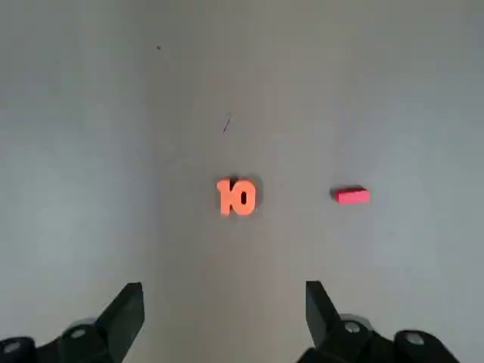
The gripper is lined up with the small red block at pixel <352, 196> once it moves 121 mm to the right and 23 mm up.
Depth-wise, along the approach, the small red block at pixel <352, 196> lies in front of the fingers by 152 mm.
